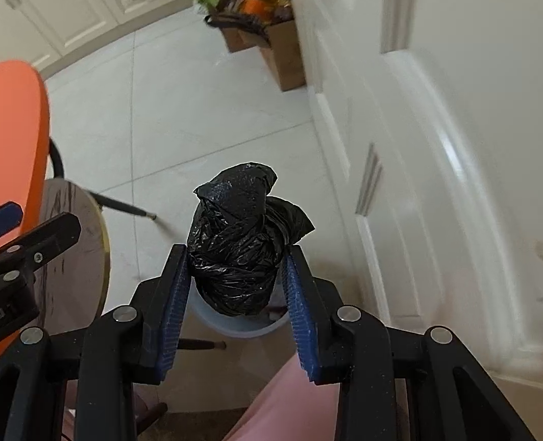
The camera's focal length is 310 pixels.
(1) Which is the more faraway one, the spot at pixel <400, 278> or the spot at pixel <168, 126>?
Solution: The spot at pixel <168, 126>.
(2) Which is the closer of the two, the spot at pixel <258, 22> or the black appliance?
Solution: Black appliance not found.
